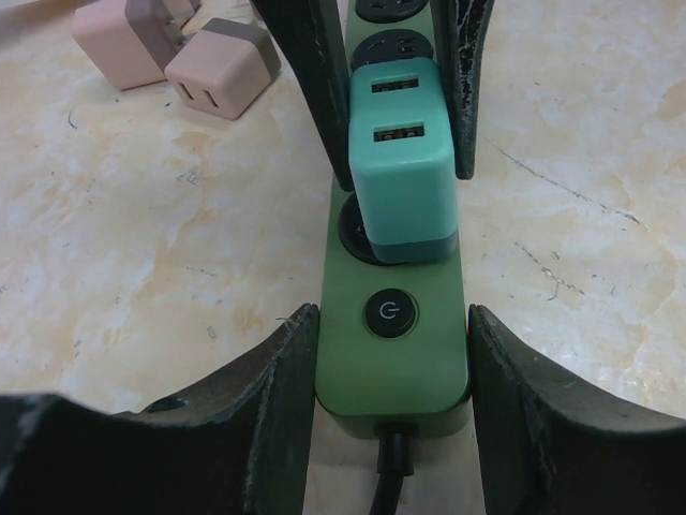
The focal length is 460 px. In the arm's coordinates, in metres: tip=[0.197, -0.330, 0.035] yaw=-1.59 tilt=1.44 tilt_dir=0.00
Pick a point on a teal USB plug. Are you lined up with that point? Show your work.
Teal USB plug: pixel (401, 142)
Spot straight below the gripper: (394, 317)
Offset right in the image ~ 0.012 m
Offset up in the image ~ 0.019 m
Image right, in the arm's axes = (cos(yaw), sin(yaw)) = (cos(-1.59), sin(-1.59)) = (-0.019, -1.000)
Image up, in the arm's axes = (-sin(yaw), cos(yaw)) = (1.000, -0.019)
Move = offset right * image right + offset up * image up = 0.012 * (-0.019, -1.000) + 0.019 * (1.000, -0.019) = (0.019, -0.012) m
New position = tip + move = (0.197, -0.330) + (0.019, -0.012) = (0.216, -0.342) m
Distance to move = sqrt(0.019**2 + (-0.012)**2) = 0.022 m
Lined up (within 0.02 m)? 0.022 >= 0.02, so no
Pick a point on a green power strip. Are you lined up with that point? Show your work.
Green power strip: pixel (391, 380)
Spot straight below the gripper: (394, 317)
Offset right in the image ~ 0.000 m
Offset up in the image ~ -0.024 m
Image right, in the arm's axes = (cos(yaw), sin(yaw)) = (cos(-1.59), sin(-1.59)) = (-0.019, -1.000)
Image up, in the arm's axes = (-sin(yaw), cos(yaw)) = (1.000, -0.019)
Move = offset right * image right + offset up * image up = 0.000 * (-0.019, -1.000) + (-0.024) * (1.000, -0.019) = (-0.024, 0.000) m
New position = tip + move = (0.197, -0.330) + (-0.024, 0.000) = (0.173, -0.330) m
Distance to move = sqrt((-0.024)**2 + 0.000**2) = 0.024 m
Lined up (within 0.02 m)? 0.024 >= 0.02, so no
